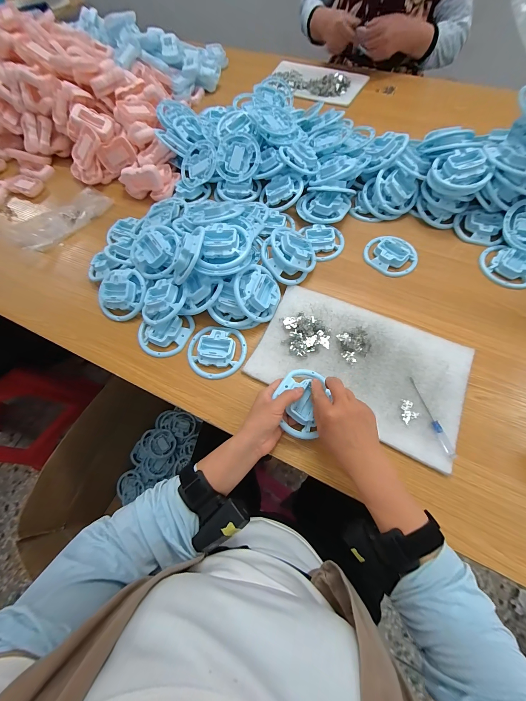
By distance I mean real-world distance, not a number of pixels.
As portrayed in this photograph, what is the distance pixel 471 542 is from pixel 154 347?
1.785 ft

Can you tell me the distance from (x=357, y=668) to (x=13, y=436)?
1450 millimetres

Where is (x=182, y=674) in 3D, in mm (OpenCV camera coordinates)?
(-52, 212, 170)

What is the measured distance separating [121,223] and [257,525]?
2.178 feet

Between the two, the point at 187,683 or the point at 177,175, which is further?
the point at 177,175

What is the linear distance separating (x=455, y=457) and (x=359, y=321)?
0.817 ft

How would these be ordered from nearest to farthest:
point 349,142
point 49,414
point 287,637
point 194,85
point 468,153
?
point 287,637, point 468,153, point 349,142, point 194,85, point 49,414

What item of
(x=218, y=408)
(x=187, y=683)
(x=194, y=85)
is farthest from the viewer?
(x=194, y=85)

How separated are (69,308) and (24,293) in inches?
4.98

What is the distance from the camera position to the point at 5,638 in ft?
0.61

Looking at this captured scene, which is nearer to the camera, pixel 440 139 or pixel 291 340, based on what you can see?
pixel 291 340

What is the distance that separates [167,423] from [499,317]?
40.77 inches

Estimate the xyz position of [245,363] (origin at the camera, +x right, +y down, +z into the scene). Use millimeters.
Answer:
(-30, 23, 453)

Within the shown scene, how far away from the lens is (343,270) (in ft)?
1.73

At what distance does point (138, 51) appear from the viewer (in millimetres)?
715

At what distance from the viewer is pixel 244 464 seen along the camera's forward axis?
0.34 meters

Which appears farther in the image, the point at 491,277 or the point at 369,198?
the point at 369,198

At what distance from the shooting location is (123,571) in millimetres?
274

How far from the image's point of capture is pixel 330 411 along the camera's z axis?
12.77 inches

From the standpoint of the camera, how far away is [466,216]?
0.55 metres

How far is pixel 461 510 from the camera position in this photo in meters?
0.35

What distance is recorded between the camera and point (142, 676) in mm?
167

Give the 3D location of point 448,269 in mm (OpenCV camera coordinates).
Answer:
(368, -160, 517)
